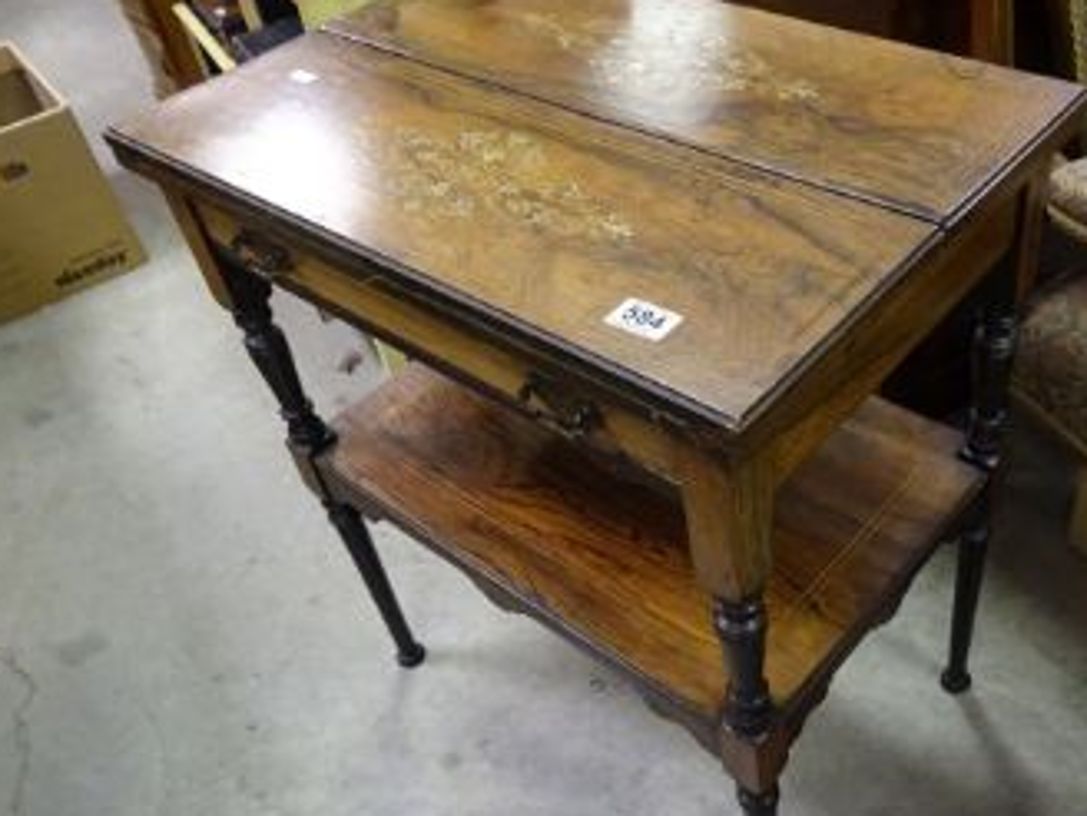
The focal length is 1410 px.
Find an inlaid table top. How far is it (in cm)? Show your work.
Position in the image: (611, 170)
Edges: (114, 131), (1055, 137)
Size in pixels = √((1055 − 114)² + (137 − 131)²) = 941 px
Real size ≈ 63.1 cm
Distance from the camera = focal length × real size / size in pixels = 1410 × 63.1 / 941 = 94.5 cm
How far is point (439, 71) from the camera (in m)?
1.054
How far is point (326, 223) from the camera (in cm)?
91.6
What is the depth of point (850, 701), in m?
1.402
